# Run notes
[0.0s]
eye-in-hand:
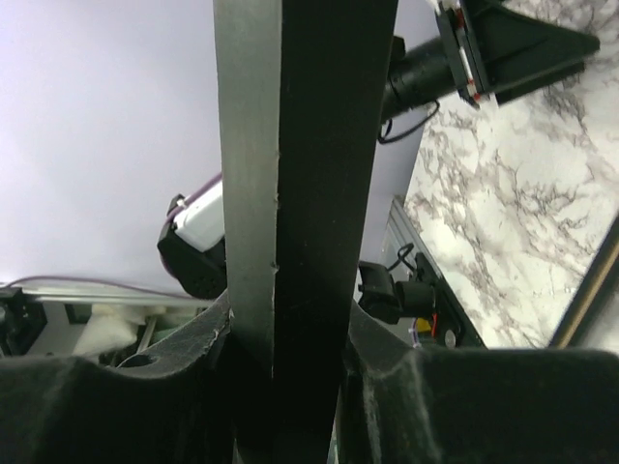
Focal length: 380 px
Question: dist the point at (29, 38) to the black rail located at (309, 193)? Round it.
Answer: 32 inches

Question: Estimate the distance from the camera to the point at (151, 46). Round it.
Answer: 26 inches

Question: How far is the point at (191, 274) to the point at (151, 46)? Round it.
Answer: 17 inches

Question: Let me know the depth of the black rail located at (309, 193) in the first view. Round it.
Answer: 3 inches

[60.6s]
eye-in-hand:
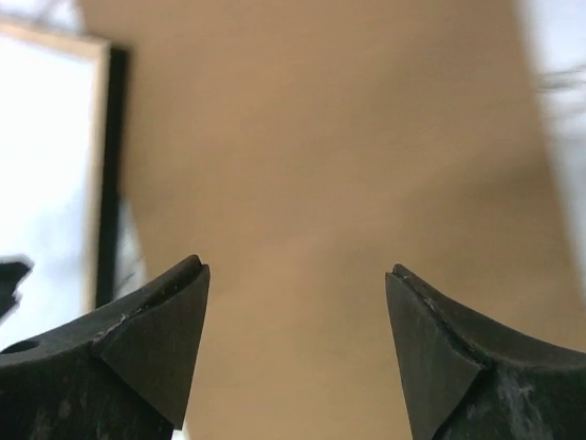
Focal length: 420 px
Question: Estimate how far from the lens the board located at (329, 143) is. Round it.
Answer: 10 inches

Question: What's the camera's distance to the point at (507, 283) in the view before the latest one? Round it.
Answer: 18 inches

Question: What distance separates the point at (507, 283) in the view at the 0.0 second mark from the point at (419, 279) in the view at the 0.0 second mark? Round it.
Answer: 9 inches

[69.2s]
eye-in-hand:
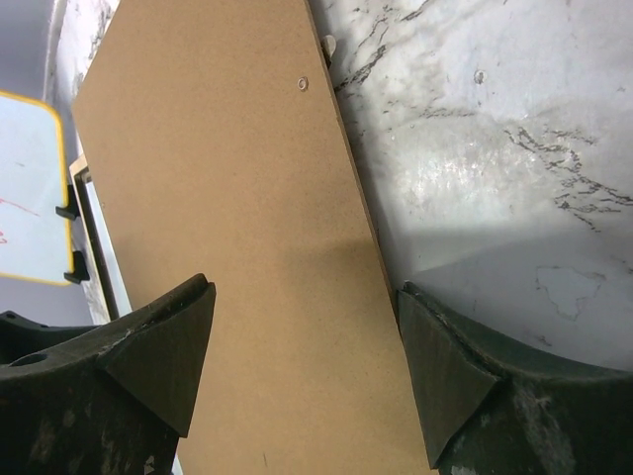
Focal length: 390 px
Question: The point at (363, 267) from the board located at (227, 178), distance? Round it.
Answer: 4 inches

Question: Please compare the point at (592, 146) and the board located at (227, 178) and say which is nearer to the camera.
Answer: the point at (592, 146)

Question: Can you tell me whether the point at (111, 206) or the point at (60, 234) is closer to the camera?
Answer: the point at (111, 206)

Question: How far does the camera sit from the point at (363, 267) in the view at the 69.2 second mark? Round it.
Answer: 6 inches

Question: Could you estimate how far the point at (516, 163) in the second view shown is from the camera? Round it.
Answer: 7 inches

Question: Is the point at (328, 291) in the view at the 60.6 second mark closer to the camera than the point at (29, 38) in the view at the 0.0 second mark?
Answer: yep

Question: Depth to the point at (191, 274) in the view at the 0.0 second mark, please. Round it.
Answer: 20 inches

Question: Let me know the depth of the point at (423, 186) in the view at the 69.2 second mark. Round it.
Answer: 5 inches

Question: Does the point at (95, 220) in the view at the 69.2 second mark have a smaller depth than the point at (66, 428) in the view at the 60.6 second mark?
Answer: nope

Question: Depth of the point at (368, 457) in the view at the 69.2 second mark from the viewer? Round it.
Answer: 7 inches

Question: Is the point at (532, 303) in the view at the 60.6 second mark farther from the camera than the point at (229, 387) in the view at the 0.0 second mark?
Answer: yep

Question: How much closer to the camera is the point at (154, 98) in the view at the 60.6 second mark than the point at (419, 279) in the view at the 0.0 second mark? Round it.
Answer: 15 inches

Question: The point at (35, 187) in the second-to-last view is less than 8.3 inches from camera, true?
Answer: nope

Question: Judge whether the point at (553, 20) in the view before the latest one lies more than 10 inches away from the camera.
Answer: nope

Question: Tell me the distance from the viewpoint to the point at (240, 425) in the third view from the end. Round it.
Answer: 4 inches

